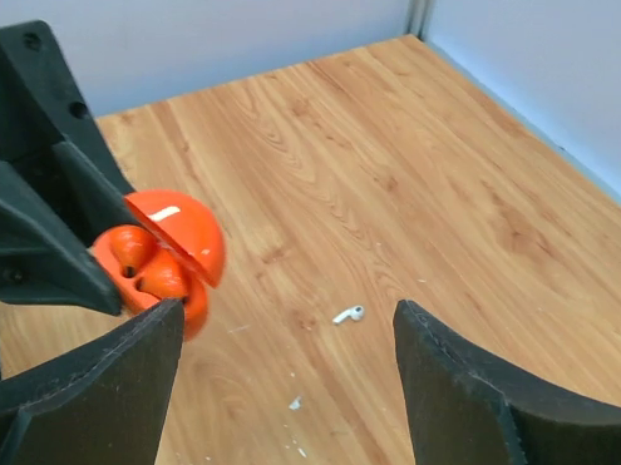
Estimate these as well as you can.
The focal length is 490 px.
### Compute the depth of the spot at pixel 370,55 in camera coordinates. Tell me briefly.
In this image, the depth of the spot at pixel 370,55 is roughly 81 centimetres.

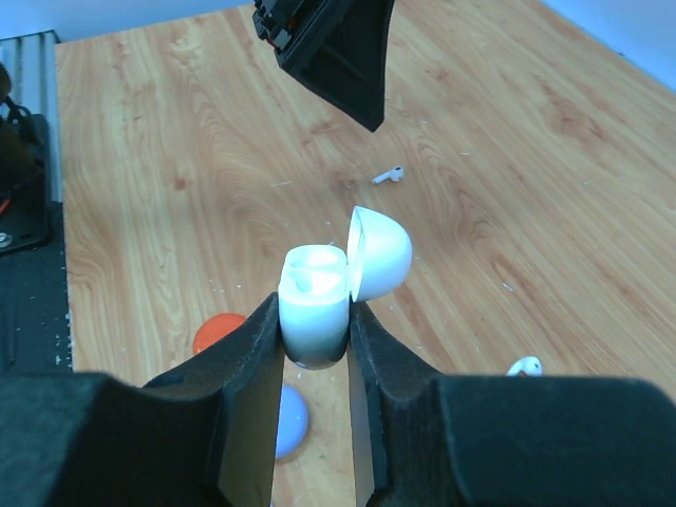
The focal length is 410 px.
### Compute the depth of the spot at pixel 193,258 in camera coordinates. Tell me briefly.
In this image, the depth of the spot at pixel 193,258 is roughly 37 centimetres.

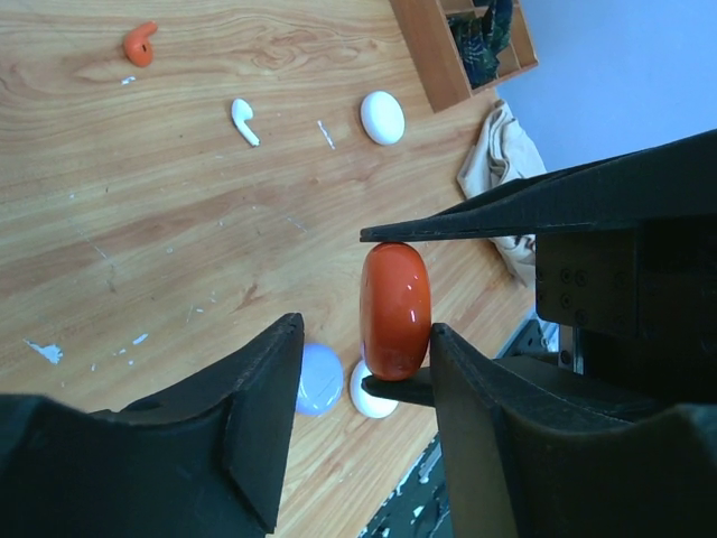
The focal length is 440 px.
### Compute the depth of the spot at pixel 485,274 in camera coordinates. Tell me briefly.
In this image, the depth of the spot at pixel 485,274 is roughly 54 centimetres.

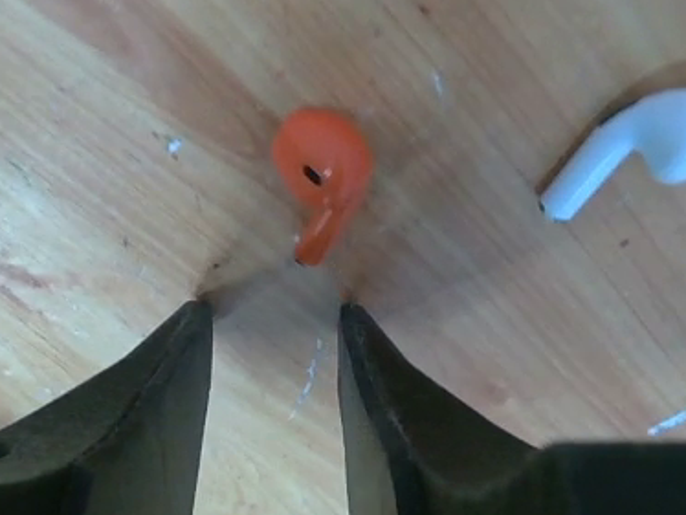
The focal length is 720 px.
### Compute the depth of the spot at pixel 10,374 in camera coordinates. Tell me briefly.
In this image, the depth of the spot at pixel 10,374 is roughly 17 centimetres.

